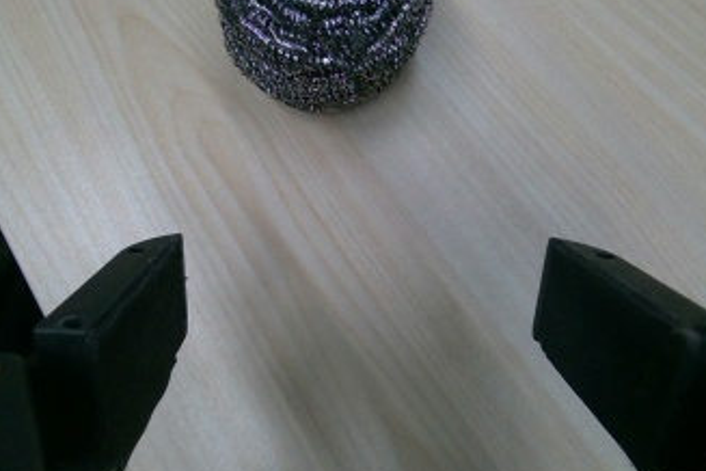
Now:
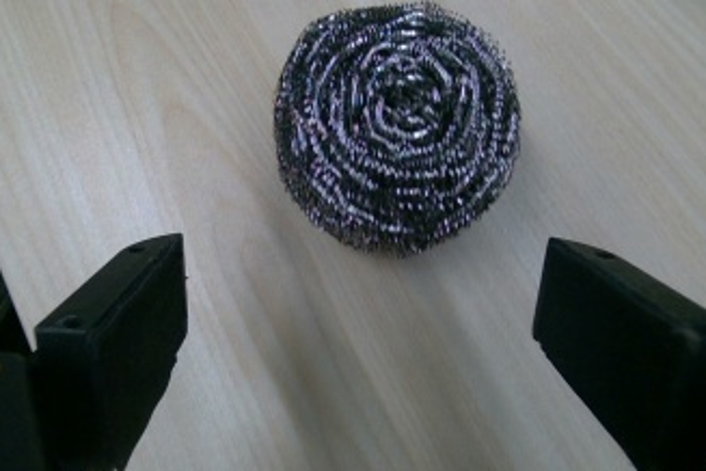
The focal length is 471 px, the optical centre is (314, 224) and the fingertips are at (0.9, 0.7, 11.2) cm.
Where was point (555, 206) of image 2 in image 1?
[488, 61]
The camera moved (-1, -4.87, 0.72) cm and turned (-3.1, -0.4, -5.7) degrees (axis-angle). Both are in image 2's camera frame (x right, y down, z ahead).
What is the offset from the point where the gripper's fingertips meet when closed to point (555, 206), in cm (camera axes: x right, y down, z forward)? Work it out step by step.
In image 1: (488, 61)
Lens distortion: small
With the camera's turn undone = (488, 61) rotated by (3.1, 0.4, 5.7) degrees = (512, 50)
Disparity in y = 50 − 206 = -156 px
Pixels from centre = 50 − 224 = -174 px
Depth = (focal length × move down − pixels from centre × move ahead) ÷ disparity = (471 × (-4.87) − (-174) × 0.72) ÷ (-156) = (-2293.77 − (-125.28)) ÷ (-156) = -2168.49 ÷ (-156) = 13.9 cm
Right of the camera = (x − centre x) × depth ÷ focal length = (555 − 314) × 13.9 ÷ 471 = 7.1 cm
Down from the camera = (y − centre y) × depth ÷ focal length = (206 − 224) × 13.9 ÷ 471 = -0.5 cm
Offset = (right, down, depth) − fingertips = (7.1, -0.5, 13.9) − (0.9, 0.7, 11.2) = (6.2, -1.2, 2.7) cm
Is that point where the fingertips would close? no
